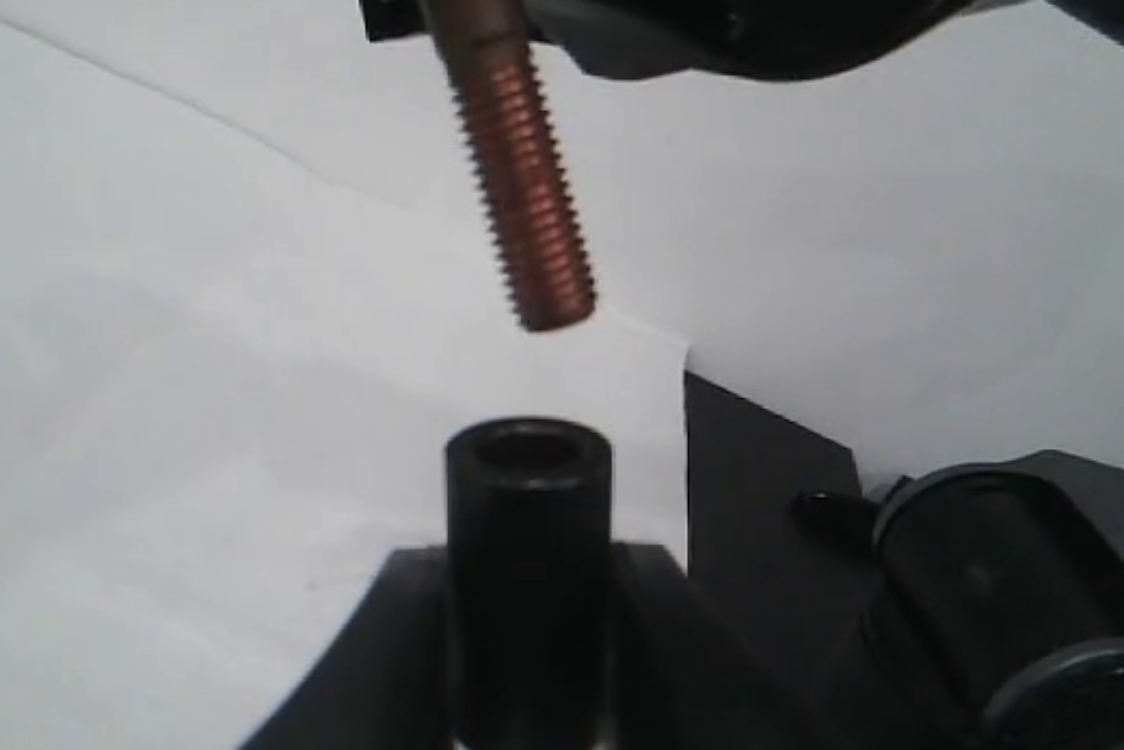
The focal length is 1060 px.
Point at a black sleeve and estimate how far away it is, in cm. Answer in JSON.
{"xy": [532, 500], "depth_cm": 10.0}
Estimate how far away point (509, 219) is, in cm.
10.8
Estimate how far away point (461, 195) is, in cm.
68.1
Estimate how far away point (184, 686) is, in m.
0.363
